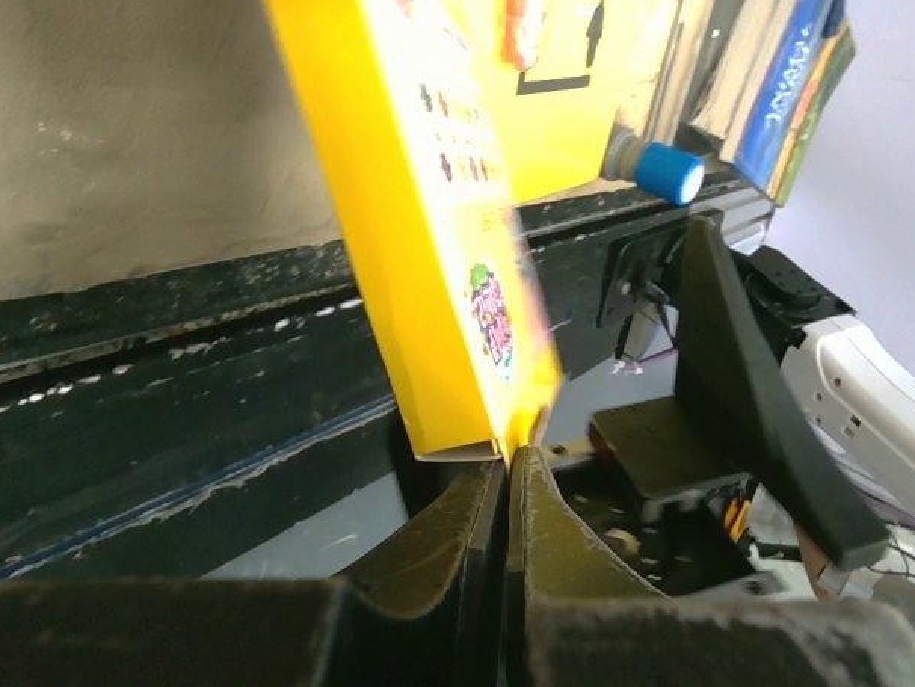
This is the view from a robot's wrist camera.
The blue cap is roughly 0.026 m across.
From one end to the other, the blue cap is roughly 0.037 m.
In the real scene, the yellow book at (373, 47) and the blue cap at (666, 174) are separated by 0.271 m, point to point.
